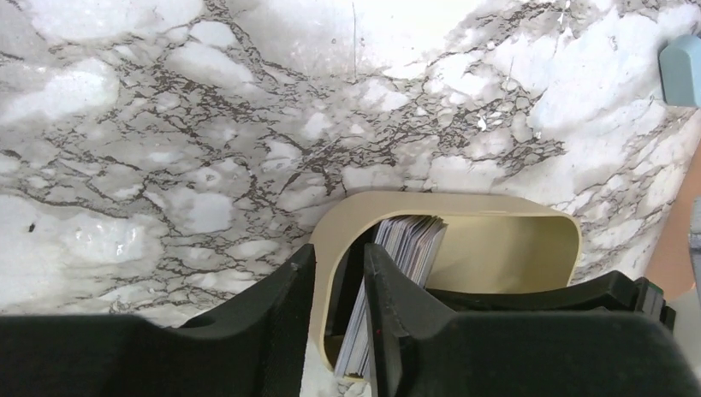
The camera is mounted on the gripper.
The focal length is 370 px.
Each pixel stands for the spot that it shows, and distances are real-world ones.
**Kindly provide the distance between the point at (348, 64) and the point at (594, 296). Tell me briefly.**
Roughly 16.1 centimeters in a straight line.

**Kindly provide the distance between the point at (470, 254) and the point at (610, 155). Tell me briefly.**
Roughly 15.7 centimeters in a straight line.

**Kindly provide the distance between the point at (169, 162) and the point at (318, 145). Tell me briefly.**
Roughly 7.2 centimeters in a straight line.

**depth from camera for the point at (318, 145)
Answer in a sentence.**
The point at (318, 145) sits about 19.5 centimeters away.

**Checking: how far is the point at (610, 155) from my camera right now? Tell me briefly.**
Maybe 30.6 centimeters.

